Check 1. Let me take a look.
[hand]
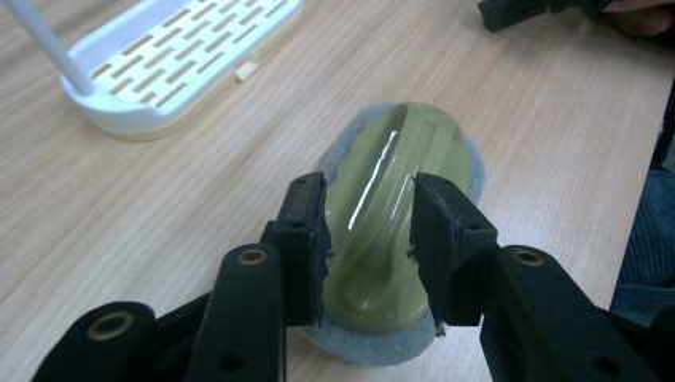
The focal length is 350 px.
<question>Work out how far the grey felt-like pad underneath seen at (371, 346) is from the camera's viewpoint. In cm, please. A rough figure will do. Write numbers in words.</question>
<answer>fourteen centimetres</answer>
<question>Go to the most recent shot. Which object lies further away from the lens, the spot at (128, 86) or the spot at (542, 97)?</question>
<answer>the spot at (542, 97)</answer>
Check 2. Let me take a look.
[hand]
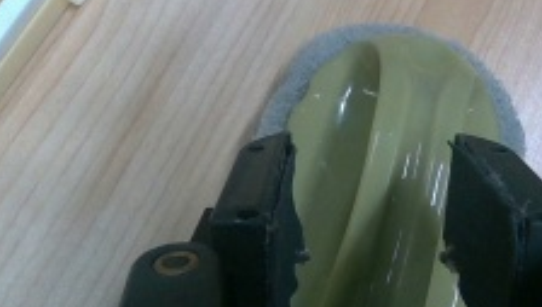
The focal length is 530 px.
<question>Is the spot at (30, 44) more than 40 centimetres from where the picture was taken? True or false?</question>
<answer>false</answer>
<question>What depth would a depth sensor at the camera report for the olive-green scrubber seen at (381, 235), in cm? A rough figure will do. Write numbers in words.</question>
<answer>twelve centimetres</answer>
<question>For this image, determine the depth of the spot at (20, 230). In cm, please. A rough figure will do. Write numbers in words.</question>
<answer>seventeen centimetres</answer>
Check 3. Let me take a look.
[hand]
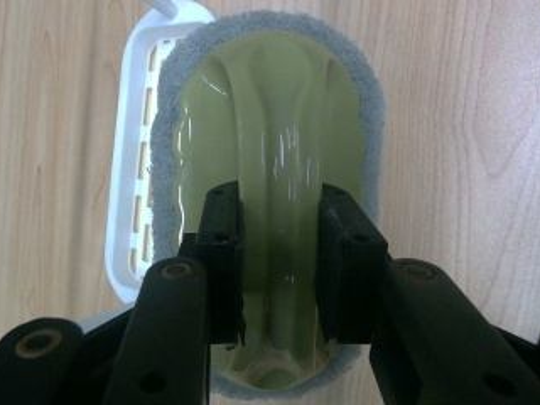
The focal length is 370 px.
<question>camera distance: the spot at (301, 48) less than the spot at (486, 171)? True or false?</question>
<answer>true</answer>
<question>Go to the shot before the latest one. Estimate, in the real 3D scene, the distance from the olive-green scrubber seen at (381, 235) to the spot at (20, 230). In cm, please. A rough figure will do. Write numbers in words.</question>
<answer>eleven centimetres</answer>
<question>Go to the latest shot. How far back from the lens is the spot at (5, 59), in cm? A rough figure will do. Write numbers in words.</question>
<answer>twenty-seven centimetres</answer>
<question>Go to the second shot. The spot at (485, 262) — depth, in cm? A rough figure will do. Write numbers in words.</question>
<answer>eight centimetres</answer>
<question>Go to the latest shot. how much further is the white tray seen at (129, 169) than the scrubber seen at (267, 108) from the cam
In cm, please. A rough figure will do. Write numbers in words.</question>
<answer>eleven centimetres</answer>
